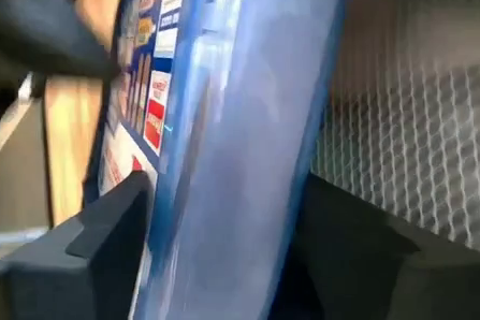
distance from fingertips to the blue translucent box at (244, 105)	0.036 m.
